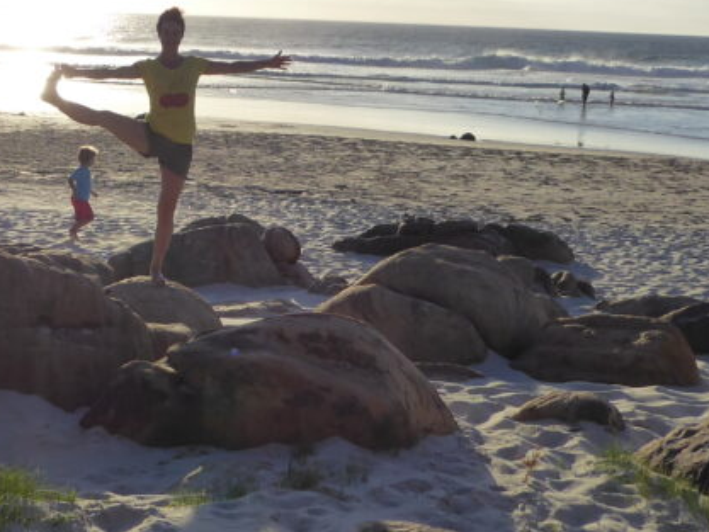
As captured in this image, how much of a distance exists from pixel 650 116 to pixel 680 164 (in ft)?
50.4

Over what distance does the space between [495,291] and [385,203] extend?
29.7 feet

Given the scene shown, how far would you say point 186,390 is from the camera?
5.99 m

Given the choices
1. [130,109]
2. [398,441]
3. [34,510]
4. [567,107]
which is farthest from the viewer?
[567,107]

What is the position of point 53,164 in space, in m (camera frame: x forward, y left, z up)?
(20.85, 5.79, 1.96)

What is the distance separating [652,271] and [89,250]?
652 centimetres

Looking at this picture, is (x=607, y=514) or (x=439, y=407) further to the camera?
(x=439, y=407)

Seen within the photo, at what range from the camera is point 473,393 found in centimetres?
764

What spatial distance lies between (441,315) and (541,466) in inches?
104

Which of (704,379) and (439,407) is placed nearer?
(439,407)

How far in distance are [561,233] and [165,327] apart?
9.49m

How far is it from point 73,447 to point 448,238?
735 cm

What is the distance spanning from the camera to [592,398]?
23.0 feet

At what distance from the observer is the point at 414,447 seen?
617cm

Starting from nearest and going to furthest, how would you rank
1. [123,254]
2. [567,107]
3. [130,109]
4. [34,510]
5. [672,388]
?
[34,510] < [672,388] < [123,254] < [130,109] < [567,107]

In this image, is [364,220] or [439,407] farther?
[364,220]

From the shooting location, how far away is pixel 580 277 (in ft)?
42.3

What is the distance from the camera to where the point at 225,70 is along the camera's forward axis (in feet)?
26.8

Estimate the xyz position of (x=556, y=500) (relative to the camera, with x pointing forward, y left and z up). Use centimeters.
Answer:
(567, -94, -112)

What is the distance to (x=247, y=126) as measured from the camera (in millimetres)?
29019

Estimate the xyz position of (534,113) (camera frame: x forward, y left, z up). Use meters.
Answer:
(40.45, -6.21, 5.43)

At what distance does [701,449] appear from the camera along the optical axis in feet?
20.1

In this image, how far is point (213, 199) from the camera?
55.7 feet
